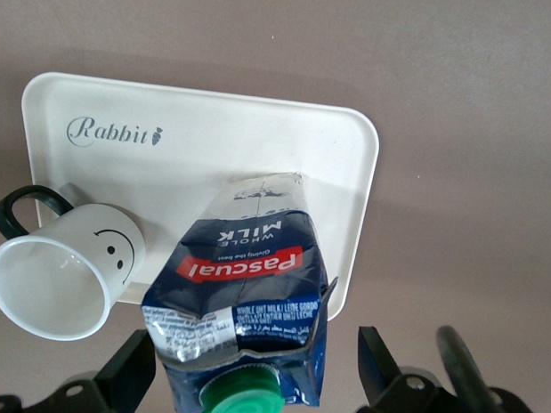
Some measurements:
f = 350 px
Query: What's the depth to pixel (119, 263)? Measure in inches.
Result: 11.4in.
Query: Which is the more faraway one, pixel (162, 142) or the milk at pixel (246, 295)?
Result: Pixel (162, 142).
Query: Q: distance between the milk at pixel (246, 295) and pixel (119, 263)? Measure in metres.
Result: 0.205m.
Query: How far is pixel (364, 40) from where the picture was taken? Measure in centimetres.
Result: 27.4cm.
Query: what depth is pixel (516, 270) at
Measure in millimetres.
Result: 339mm.
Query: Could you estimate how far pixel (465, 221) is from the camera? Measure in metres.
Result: 0.324m.
